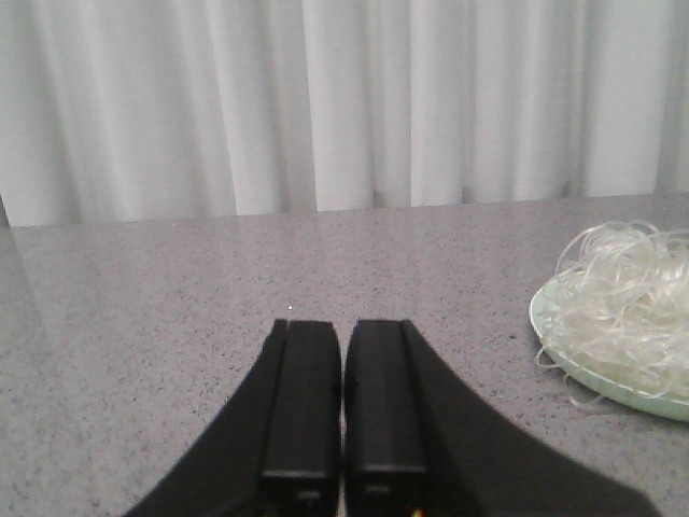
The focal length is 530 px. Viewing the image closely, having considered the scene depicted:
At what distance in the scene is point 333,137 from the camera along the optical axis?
2.284 feet

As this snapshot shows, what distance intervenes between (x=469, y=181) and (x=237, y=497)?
72.2 cm

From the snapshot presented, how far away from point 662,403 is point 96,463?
327 millimetres

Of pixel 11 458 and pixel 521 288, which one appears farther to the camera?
pixel 521 288

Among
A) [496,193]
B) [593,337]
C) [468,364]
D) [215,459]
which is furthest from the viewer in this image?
[496,193]

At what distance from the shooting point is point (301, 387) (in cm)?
8.9

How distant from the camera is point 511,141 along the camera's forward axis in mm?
701

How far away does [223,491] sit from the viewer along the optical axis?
0.063 metres

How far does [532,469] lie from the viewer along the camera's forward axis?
0.065 m

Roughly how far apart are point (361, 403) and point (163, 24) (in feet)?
2.291

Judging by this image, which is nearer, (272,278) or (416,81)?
(272,278)

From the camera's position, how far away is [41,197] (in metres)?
0.742

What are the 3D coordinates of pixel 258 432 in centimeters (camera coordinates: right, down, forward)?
(-1.2, 2.8, 7.5)

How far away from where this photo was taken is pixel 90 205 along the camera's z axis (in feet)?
2.497

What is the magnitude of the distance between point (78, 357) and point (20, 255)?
0.305 metres

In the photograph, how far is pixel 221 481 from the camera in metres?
0.065

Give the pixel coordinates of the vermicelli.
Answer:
(630,307)

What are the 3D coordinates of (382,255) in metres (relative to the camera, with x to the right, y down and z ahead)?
(0.040, 0.023, 0.572)
